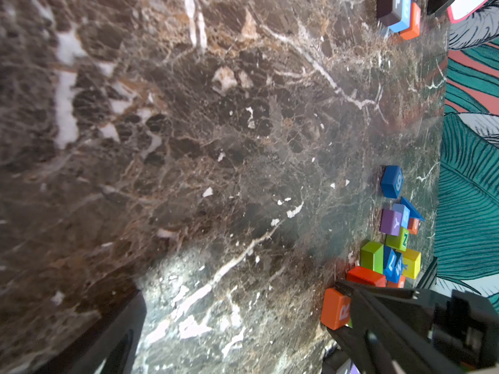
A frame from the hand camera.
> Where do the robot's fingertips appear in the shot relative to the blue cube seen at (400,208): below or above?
below
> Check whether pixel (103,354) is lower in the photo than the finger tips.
yes
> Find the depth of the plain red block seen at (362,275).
221 millimeters
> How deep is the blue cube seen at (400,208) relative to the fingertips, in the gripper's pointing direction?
189 millimeters
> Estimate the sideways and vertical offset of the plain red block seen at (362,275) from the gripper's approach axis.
123 millimeters to the right; 95 millimeters down
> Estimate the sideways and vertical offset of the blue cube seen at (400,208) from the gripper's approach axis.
220 millimeters to the right; 79 millimeters down
